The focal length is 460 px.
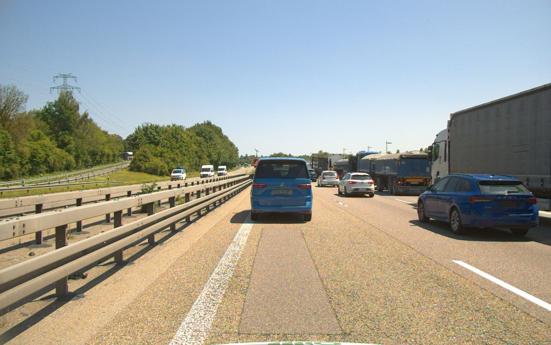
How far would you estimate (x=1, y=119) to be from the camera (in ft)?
222

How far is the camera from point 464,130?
19.1m

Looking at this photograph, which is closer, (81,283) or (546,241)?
(81,283)

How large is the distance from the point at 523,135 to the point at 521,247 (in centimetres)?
633

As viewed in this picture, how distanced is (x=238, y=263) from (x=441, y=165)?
650 inches

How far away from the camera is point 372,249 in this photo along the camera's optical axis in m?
9.13

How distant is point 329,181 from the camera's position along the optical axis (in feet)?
141

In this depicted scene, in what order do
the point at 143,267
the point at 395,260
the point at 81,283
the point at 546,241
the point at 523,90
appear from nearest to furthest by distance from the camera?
1. the point at 81,283
2. the point at 143,267
3. the point at 395,260
4. the point at 546,241
5. the point at 523,90

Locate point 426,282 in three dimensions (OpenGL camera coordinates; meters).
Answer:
(2.04, -1.49, -6.45)

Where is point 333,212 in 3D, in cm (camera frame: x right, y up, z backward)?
(196, -150, -1713)

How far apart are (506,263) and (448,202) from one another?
14.5ft

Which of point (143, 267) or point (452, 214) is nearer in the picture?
point (143, 267)

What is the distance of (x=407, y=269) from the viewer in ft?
24.0

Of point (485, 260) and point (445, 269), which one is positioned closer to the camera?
point (445, 269)

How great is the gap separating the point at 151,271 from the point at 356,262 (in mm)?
3357

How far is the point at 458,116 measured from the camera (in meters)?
19.6

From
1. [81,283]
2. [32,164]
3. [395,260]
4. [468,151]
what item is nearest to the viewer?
[81,283]

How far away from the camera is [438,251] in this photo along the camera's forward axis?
891cm

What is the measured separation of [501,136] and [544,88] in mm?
2675

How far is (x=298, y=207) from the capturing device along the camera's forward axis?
526 inches

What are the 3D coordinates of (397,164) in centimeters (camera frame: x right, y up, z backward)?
(766, 35, -3033)

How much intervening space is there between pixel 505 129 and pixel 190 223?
10839 mm

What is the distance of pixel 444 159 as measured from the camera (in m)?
21.5
